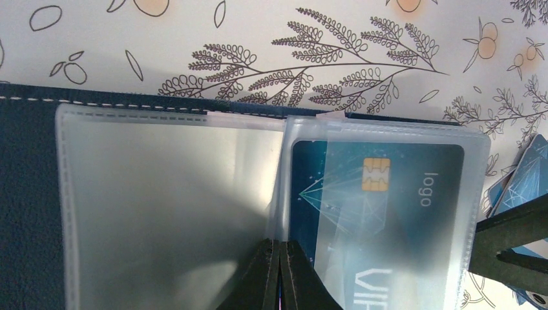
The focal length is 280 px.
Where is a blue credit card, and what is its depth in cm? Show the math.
Position in the image: (375, 190)
Opposite edges: (289, 223), (452, 228)
Span in the image = √((452 − 289)² + (228 − 223)²) = 163 px
Real span ≈ 5.4 cm
Distance from the camera = focal length × real span ÷ span in the image = 280 × 5.4 ÷ 163 = 9.3 cm
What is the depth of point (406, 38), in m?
0.105
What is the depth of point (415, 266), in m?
0.095
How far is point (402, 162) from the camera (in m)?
0.088
